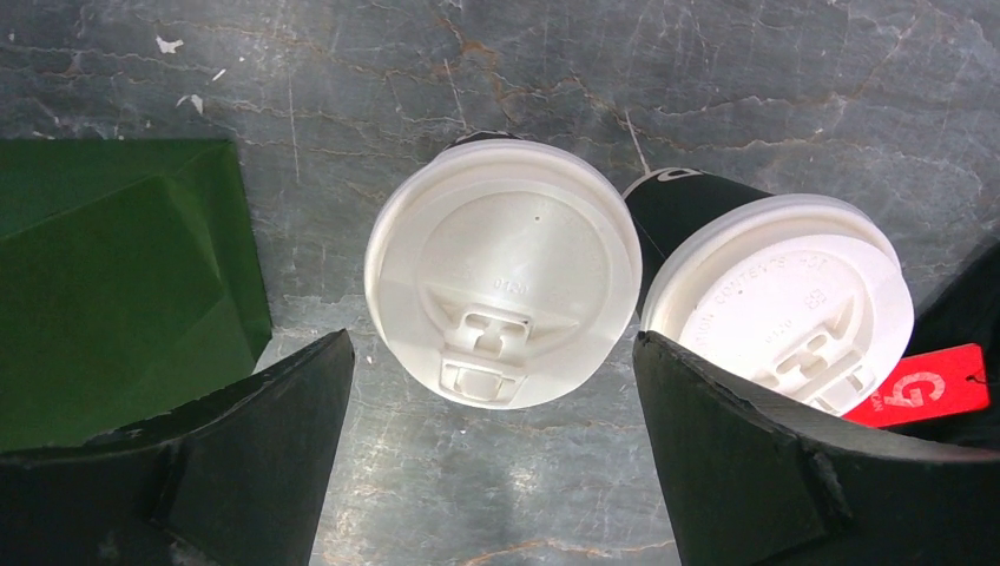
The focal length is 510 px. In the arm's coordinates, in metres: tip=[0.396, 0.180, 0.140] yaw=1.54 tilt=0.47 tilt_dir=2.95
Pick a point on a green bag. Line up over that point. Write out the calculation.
Green bag: at (137, 318)
Going straight down, the gripper lands at: (489, 322)
Error right in the picture ≈ -0.116 m
Error up in the picture ≈ -0.002 m
Picture right, in the arm's axes = (cos(yaw), sin(yaw)) = (cos(1.54), sin(1.54)) = (0.031, 1.000)
Picture up, in the arm's axes = (-sin(yaw), cos(yaw)) = (-1.000, 0.031)
Move = error right × picture right + error up × picture up = -0.116 × (0.031, 1.000) + (-0.002) × (-1.000, 0.031) = (-0.002, -0.116) m
Target = tip + move = (0.396, 0.180) + (-0.002, -0.116) = (0.394, 0.064) m
Distance to move = √((-0.002)² + (-0.116)²) = 0.116 m
Lined up before moving (within 0.02 m)? 0.116 ≥ 0.02, so no
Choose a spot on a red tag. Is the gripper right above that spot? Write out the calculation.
Red tag: at (932, 388)
Going straight down, the gripper lands at: (489, 322)
Error right in the picture ≈ 0.270 m
Error up in the picture ≈ -0.106 m
Picture right, in the arm's axes = (cos(yaw), sin(yaw)) = (cos(1.54), sin(1.54)) = (0.031, 1.000)
Picture up, in the arm's axes = (-sin(yaw), cos(yaw)) = (-1.000, 0.031)
Move = error right × picture right + error up × picture up = 0.270 × (0.031, 1.000) + (-0.106) × (-1.000, 0.031) = (0.114, 0.267) m
Target = tip + move = (0.396, 0.180) + (0.114, 0.267) = (0.510, 0.447) m
Distance to move = √(0.114² + 0.267²) = 0.290 m
Lined up (within 0.02 m)? 0.290 ≥ 0.02, so no
